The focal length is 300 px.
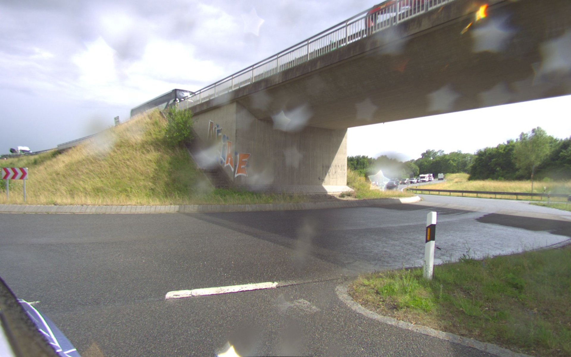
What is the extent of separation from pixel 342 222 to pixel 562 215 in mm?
11841

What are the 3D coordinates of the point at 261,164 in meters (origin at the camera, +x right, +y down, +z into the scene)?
(-1.30, -0.81, 19.71)

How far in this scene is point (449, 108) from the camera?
1709 centimetres

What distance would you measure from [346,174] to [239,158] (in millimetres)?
10917

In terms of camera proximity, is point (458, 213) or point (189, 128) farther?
point (189, 128)

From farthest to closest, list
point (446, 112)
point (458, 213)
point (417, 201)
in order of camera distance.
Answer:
1. point (417, 201)
2. point (446, 112)
3. point (458, 213)

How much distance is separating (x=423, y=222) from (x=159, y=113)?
20577 mm

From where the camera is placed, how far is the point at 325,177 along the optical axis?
23.8m

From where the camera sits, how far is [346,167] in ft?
84.1

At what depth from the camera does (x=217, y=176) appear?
1854 cm

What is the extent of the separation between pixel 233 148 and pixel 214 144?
2.44 meters

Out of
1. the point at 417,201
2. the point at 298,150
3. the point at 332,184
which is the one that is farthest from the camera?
the point at 332,184

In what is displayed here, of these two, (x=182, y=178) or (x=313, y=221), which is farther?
(x=182, y=178)

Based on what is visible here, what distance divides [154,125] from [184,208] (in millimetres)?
11933

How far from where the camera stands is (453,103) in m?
15.9

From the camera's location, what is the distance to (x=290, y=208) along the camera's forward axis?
513 inches

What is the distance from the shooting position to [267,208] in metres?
12.7

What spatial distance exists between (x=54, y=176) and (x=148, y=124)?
6667 millimetres

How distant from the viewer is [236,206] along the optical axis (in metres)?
12.3

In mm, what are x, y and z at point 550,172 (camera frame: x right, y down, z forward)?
(50367, -872, 55470)

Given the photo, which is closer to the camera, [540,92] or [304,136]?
[540,92]

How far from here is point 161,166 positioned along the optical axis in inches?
684

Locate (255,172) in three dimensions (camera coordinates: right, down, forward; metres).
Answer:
(-1.64, -0.34, 19.41)
